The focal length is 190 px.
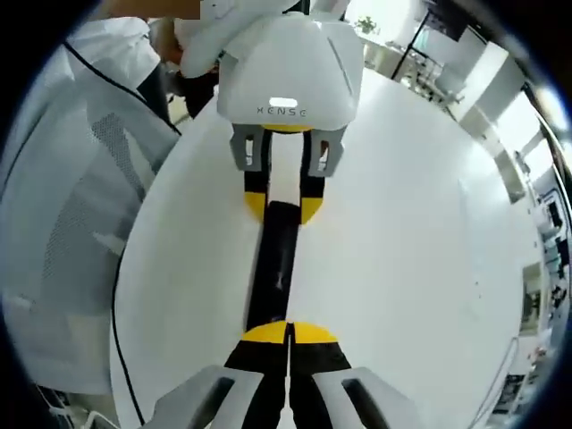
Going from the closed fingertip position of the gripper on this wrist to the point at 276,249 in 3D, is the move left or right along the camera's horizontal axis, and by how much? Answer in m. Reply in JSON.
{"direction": "left", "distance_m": 0.022}

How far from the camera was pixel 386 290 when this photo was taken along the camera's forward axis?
0.204m

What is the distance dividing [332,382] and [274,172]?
232mm

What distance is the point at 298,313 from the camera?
18.7cm

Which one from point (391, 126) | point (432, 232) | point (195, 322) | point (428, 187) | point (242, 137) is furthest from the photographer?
point (391, 126)

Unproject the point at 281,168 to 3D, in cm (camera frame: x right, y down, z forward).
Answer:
(-0.7, -8.0, 24.3)

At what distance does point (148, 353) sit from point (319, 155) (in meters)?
0.288

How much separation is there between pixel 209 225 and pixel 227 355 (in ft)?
0.489

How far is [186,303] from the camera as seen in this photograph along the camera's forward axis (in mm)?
175

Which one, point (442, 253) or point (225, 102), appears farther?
point (442, 253)

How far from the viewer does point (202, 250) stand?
0.197 meters

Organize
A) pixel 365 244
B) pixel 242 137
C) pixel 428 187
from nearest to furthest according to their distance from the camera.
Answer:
pixel 242 137 < pixel 365 244 < pixel 428 187

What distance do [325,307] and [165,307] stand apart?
0.183 meters

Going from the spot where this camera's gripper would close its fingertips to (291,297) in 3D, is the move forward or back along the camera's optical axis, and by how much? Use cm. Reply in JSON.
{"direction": "forward", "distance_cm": 6.5}

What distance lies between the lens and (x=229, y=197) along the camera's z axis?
0.726ft

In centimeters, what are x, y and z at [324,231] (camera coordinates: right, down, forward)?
(4.4, 0.4, 22.0)

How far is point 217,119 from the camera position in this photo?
266 millimetres

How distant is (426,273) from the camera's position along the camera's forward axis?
21.7 centimetres

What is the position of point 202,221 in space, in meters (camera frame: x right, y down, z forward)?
(-0.101, -0.009, 0.208)

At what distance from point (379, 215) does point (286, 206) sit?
13.1 centimetres

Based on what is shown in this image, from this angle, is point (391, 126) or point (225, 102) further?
point (391, 126)

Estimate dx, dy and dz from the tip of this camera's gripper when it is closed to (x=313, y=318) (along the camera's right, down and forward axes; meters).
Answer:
(0.017, 0.042, 0.059)

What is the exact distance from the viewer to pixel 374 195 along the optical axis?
0.810 feet

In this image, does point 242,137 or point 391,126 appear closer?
point 242,137

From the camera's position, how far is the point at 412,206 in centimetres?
25.1

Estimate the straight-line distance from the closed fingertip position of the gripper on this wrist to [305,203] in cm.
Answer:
9.3

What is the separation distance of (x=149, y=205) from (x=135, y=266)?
0.085 m
